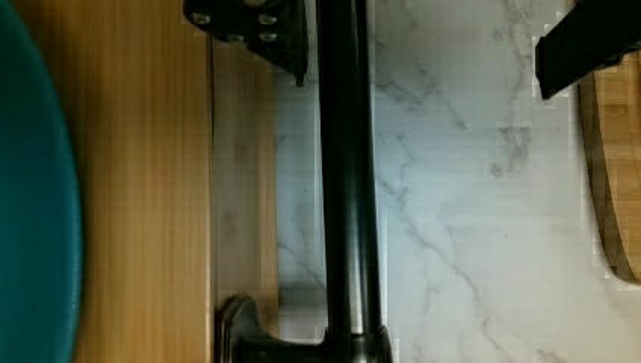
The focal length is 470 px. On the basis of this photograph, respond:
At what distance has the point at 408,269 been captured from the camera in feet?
0.88

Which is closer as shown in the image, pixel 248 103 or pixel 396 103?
pixel 248 103

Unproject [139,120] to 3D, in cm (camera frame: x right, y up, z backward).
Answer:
(-5.9, 1.8, -14.6)

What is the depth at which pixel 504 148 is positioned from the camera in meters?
0.27

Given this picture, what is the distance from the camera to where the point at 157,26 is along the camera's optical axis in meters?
0.15

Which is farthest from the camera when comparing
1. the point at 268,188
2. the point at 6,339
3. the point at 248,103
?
the point at 268,188

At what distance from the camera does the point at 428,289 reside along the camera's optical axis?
0.874ft

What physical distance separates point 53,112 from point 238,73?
90 millimetres

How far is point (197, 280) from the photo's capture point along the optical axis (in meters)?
0.14

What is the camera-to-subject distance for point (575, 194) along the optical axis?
0.27 metres

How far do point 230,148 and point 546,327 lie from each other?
200 millimetres

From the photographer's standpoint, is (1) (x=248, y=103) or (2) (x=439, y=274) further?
(2) (x=439, y=274)

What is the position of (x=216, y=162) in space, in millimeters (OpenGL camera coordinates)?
(-38, 5, -162)

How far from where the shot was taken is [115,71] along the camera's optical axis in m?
0.15

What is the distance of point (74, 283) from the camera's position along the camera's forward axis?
0.13m

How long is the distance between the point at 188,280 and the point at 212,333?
0.059ft

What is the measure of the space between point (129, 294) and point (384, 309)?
6.31 inches

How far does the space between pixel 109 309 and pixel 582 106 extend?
0.26m

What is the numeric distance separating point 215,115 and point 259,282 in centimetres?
10.0

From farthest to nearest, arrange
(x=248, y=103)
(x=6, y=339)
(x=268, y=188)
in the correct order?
(x=268, y=188)
(x=248, y=103)
(x=6, y=339)

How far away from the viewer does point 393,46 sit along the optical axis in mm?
278

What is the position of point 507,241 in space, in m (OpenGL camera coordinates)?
(0.102, -0.037, -0.266)
